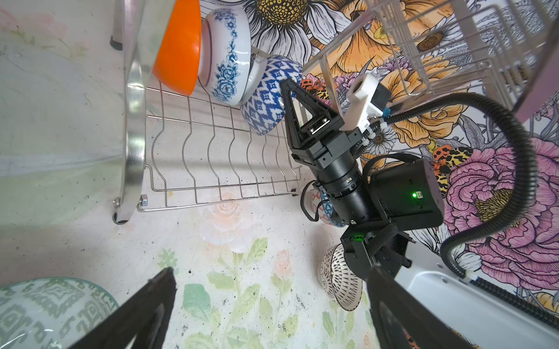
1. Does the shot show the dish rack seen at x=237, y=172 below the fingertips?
no
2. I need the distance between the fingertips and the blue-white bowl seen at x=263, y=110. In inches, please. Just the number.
8.0
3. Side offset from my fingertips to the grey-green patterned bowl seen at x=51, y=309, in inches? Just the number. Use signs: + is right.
-7.5
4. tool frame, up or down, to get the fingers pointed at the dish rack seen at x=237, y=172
down
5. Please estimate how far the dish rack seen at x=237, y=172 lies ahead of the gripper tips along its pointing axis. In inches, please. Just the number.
10.0
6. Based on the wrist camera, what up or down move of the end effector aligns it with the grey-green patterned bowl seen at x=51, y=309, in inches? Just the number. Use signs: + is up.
-3.6
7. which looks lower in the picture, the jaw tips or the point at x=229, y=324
the point at x=229, y=324
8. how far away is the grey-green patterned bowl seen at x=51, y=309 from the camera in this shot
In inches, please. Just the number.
6.7
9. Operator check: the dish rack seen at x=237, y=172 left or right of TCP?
left
